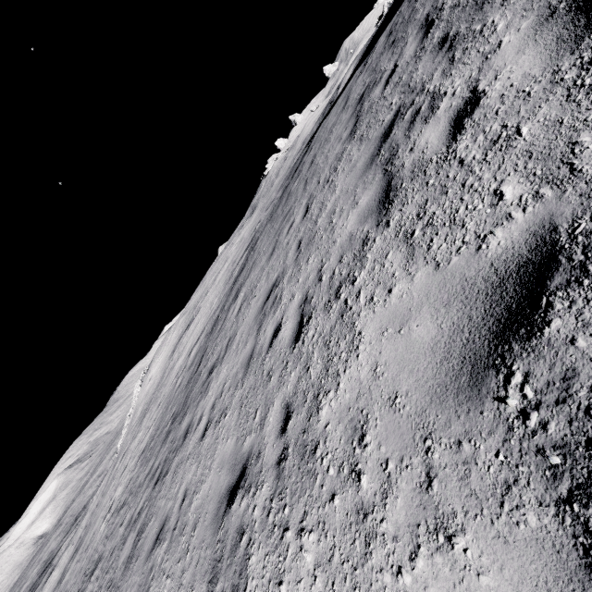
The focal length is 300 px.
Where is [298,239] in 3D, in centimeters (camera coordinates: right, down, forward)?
(6, -137, 713)

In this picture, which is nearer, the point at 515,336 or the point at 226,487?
the point at 515,336

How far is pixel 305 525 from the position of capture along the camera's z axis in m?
2.54

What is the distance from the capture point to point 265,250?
11.0m

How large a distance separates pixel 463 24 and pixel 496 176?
328 centimetres

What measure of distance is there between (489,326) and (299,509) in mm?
2287

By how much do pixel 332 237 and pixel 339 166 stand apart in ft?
8.72

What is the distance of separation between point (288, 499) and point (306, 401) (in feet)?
3.10

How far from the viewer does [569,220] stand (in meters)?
1.73

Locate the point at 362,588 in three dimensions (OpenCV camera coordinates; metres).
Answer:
(0.42, 1.84, 1.86)

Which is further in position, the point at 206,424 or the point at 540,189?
the point at 206,424

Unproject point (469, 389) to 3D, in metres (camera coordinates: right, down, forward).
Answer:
(1.06, 0.58, 1.81)

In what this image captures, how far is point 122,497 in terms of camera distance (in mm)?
15188

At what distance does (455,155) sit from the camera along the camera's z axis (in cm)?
296

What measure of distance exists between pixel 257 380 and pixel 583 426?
448 cm

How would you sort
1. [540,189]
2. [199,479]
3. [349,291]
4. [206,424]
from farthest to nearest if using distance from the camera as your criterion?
[206,424]
[199,479]
[349,291]
[540,189]

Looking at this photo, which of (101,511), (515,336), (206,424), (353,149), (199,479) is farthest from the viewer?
(101,511)

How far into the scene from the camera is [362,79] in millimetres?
9484

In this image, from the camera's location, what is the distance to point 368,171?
192 inches

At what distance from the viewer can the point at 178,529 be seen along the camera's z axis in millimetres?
5492

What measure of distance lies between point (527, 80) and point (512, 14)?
1.29 m

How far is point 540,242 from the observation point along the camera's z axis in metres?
1.82

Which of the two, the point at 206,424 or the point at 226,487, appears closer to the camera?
the point at 226,487
